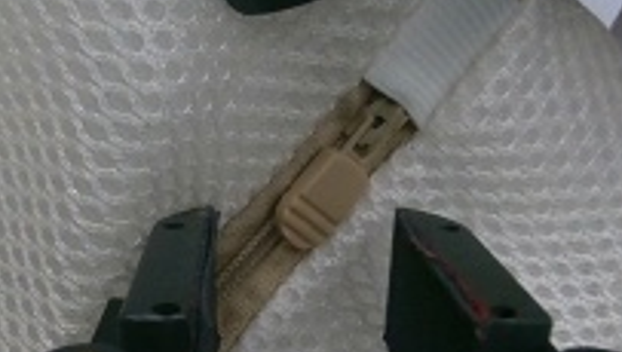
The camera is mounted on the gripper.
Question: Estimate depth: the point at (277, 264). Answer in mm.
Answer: About 118 mm

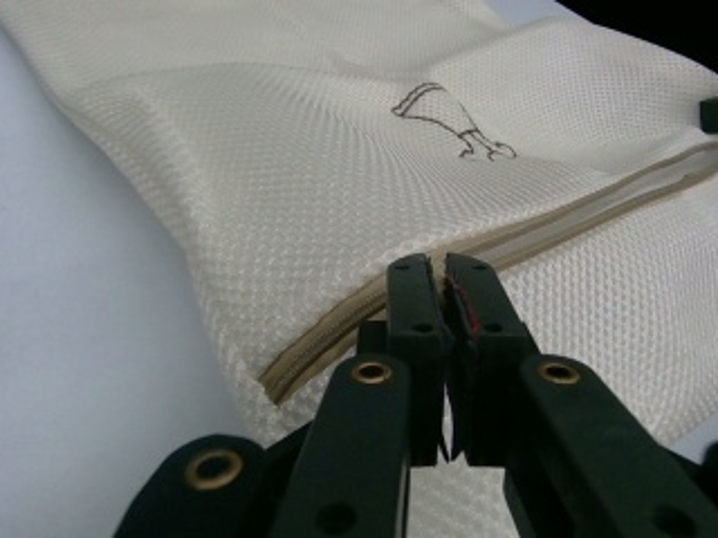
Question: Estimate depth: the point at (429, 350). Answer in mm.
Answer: About 78 mm

